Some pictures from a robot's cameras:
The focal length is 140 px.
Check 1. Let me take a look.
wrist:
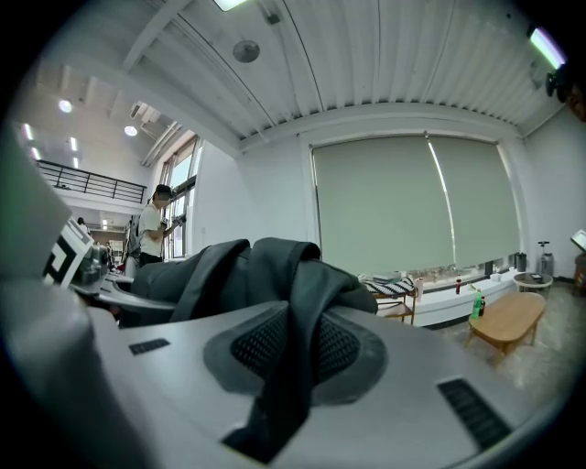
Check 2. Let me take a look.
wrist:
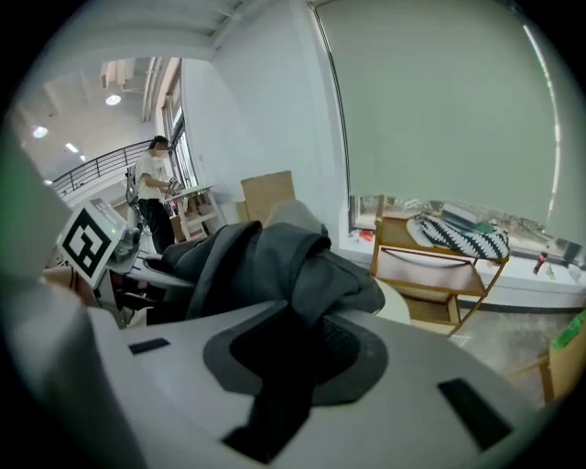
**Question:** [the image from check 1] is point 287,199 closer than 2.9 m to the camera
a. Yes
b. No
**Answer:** a

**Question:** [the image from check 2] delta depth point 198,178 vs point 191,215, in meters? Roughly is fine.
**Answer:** 0.5 m

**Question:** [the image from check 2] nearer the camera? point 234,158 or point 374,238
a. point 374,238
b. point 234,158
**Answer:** a

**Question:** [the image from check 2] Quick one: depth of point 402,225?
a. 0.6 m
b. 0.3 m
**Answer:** a

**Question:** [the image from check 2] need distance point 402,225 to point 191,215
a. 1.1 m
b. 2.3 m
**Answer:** b

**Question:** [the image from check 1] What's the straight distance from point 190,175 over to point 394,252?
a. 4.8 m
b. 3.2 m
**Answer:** a

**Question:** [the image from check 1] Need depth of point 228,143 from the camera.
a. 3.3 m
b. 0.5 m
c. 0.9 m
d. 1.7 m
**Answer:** d

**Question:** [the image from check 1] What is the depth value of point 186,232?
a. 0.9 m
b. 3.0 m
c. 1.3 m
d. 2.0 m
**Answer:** b

